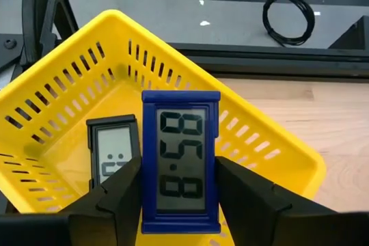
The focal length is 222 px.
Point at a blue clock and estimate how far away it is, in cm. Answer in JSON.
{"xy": [180, 162], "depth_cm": 9.8}
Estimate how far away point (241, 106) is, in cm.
11.6
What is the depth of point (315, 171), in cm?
10.5
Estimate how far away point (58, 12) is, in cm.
19.1
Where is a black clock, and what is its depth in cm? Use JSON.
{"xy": [113, 152], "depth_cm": 14.6}
